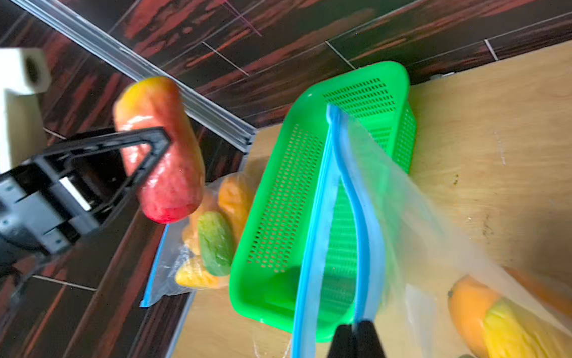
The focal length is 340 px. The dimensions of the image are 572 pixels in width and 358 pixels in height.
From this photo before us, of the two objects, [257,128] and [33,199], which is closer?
[33,199]

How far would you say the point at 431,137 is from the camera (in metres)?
0.488

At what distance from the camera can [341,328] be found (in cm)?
9.2

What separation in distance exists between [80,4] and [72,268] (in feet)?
1.562

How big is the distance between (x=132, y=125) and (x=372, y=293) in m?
0.254

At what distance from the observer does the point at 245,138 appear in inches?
37.64

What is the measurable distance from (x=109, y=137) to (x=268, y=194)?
322 millimetres

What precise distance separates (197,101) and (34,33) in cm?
31.7

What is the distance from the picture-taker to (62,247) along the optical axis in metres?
0.286

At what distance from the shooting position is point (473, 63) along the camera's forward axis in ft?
1.582

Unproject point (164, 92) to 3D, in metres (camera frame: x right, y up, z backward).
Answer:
(-0.097, 0.068, -0.297)

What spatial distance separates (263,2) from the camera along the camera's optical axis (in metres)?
0.515

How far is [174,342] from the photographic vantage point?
800mm

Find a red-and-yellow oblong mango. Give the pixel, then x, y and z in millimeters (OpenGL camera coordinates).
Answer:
(171, 183), at (-91, -2, -304)

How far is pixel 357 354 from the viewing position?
0.083 meters

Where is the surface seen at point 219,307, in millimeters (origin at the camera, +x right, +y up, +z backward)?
(-120, -230, -713)

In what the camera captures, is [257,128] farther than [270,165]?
Yes

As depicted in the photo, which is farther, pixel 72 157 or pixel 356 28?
pixel 356 28
